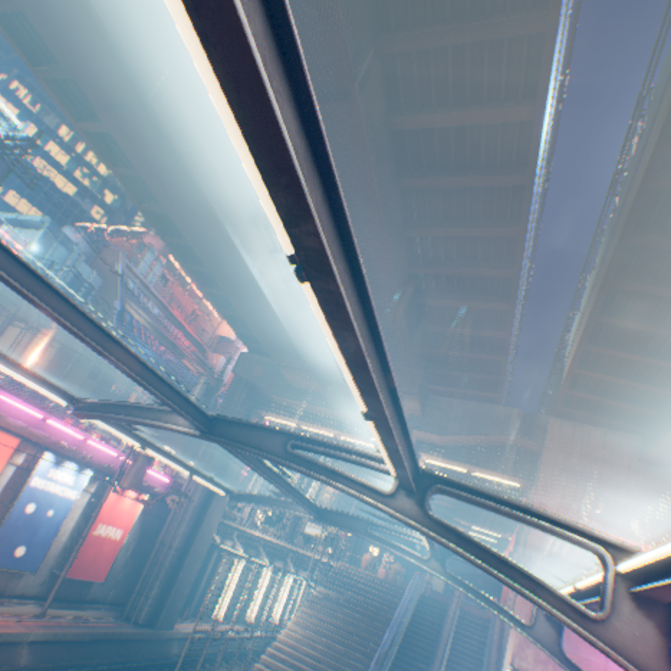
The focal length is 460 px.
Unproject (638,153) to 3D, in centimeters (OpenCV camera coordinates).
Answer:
(728, -432, 1187)

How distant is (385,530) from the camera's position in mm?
12797

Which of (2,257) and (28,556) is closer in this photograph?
(2,257)

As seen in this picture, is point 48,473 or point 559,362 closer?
point 48,473

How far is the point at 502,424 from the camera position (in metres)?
21.7

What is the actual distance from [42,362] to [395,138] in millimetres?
28909

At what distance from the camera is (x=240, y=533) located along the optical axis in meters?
26.7

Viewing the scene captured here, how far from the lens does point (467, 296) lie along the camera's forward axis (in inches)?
658

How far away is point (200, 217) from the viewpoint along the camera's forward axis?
15.1 meters

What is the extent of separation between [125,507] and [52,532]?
151 inches

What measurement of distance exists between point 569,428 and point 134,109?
2028cm

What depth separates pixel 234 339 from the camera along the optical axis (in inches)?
2206

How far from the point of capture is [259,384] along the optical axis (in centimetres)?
2625

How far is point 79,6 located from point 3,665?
19.1 metres

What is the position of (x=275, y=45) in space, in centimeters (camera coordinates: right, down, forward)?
(-24, -111, 188)

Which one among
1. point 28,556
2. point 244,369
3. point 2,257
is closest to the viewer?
point 2,257

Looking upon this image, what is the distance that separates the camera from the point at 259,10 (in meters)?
1.76

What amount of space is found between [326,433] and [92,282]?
2097 cm

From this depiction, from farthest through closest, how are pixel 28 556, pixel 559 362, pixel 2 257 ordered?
pixel 559 362, pixel 28 556, pixel 2 257

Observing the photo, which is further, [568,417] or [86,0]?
[568,417]

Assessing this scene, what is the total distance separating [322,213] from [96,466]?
21.5 meters

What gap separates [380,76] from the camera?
1076 centimetres

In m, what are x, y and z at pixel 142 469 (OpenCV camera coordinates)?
(-8.43, 5.89, 19.27)
